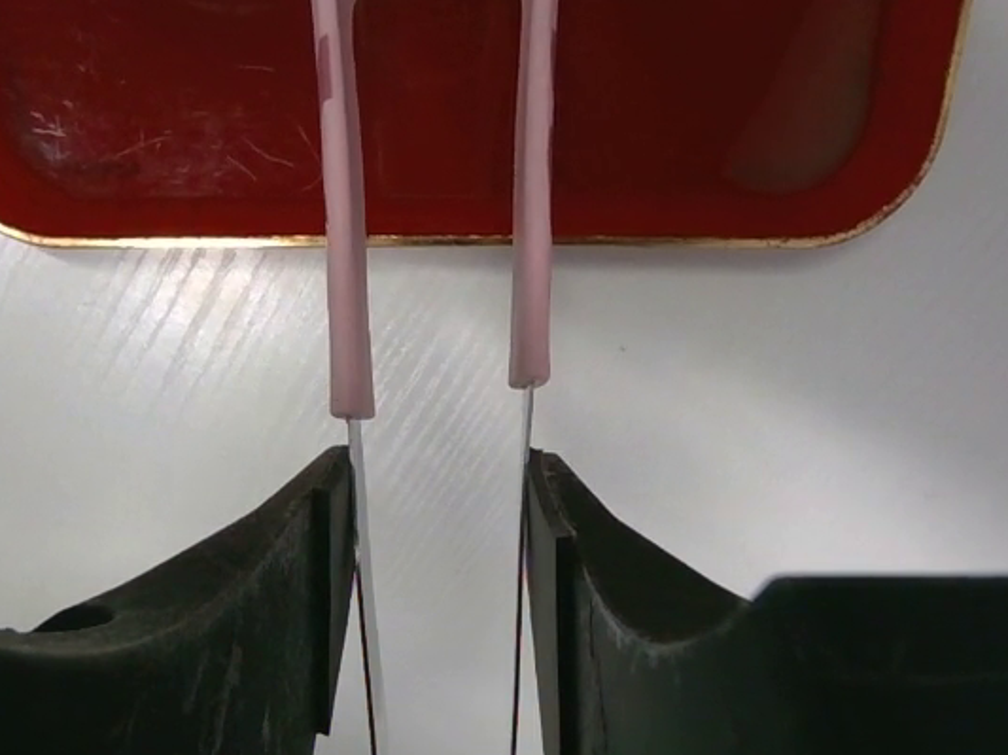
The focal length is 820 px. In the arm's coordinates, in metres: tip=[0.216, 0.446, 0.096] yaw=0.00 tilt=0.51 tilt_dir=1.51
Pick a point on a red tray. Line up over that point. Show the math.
Red tray: at (101, 38)
Where the gripper would land: (445, 325)
Offset right in the image ≈ -0.081 m
Offset up in the image ≈ 0.075 m
Image right, in the arm's axes = (cos(yaw), sin(yaw)) = (cos(0.00), sin(0.00)) = (1.000, 0.000)
Image up, in the arm's axes = (-sin(yaw), cos(yaw)) = (0.000, 1.000)
Move = offset right × image right + offset up × image up = -0.081 × (1.000, 0.000) + 0.075 × (0.000, 1.000) = (-0.081, 0.075) m
Goal = tip + move = (0.216, 0.446) + (-0.081, 0.075) = (0.135, 0.521) m
Length of the move = √((-0.081)² + 0.075²) = 0.110 m
Lined up to begin with (within 0.02 m)? 0.110 ≥ 0.02, so no
